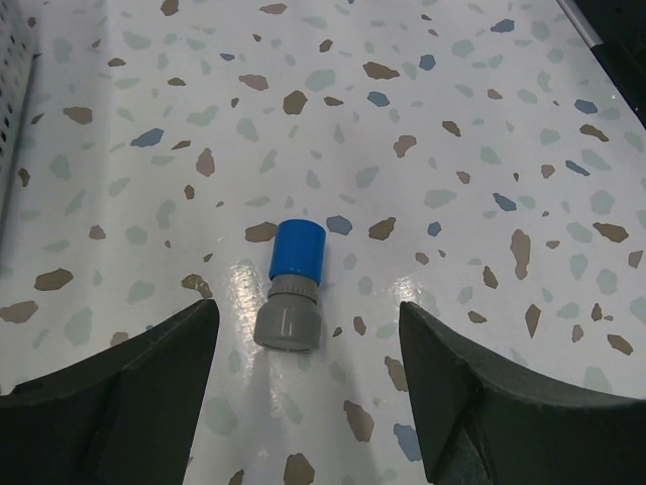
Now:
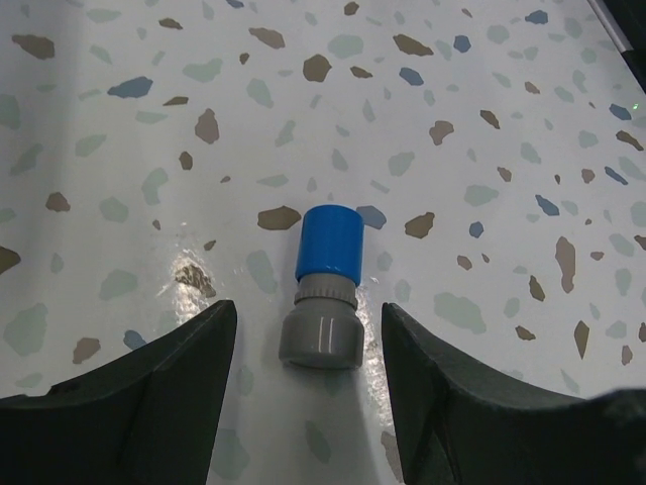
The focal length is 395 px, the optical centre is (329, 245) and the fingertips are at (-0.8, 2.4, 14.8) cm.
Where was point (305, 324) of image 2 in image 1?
[273, 315]
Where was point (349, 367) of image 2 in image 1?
[308, 348]
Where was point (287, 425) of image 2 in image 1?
[267, 395]
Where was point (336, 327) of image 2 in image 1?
[296, 317]
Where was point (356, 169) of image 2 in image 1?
[327, 185]
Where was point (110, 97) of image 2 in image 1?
[132, 147]
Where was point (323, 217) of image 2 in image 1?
[291, 229]
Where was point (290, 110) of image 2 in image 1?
[272, 141]
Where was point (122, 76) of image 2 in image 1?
[141, 129]
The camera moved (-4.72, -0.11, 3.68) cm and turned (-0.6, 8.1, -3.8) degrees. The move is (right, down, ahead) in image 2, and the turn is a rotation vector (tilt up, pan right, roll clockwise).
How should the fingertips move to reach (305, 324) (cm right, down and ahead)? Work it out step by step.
Same point in image 1: (273, 315)
Lens distortion: small
Corrected for the turn = (273, 315) rotated by (0.6, -8.1, 3.8) degrees = (210, 307)
Shift in x = 210 - 305 = -95 px
Pixels from centre = 210 - 329 = -119 px
Depth = (focal length * move right - pixels from centre * move ahead) / shift = (395 * (-4.72) - (-119) * 3.68) / (-95) = (-1864.4 - (-437.92)) / (-95) = -1426.48 / (-95) = 15.0 cm
Right of the camera = (x - centre x) * depth / focal length = (305 - 329) * 15.0 / 395 = -0.9 cm
Down from the camera = (y - centre y) * depth / focal length = (324 - 245) * 15.0 / 395 = 3.0 cm
Offset = (right, down, depth) - fingertips = (-0.9, 3.0, 15.0) - (-0.8, 2.4, 14.8) = (-0.1, 0.6, 0.2) cm
Between the fingers? yes
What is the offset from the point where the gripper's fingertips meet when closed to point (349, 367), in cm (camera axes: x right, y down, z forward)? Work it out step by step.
Same point in image 1: (308, 348)
Lens distortion: small
Corrected for the turn = (308, 348) rotated by (0.6, -8.1, 3.8) degrees = (245, 342)
Shift in x = 245 - 349 = -104 px
Pixels from centre = 245 - 329 = -84 px
Depth = (focal length * move right - pixels from centre * move ahead) / shift = (395 * (-4.72) - (-84) * 3.68) / (-104) = (-1864.4 - (-309.12)) / (-104) = -1555.28 / (-104) = 15.0 cm
Right of the camera = (x - centre x) * depth / focal length = (349 - 329) * 15.0 / 395 = 0.8 cm
Down from the camera = (y - centre y) * depth / focal length = (367 - 245) * 15.0 / 395 = 4.6 cm
Offset = (right, down, depth) - fingertips = (0.8, 4.6, 15.0) - (-0.8, 2.4, 14.8) = (1.6, 2.2, 0.2) cm
Between the fingers? maybe
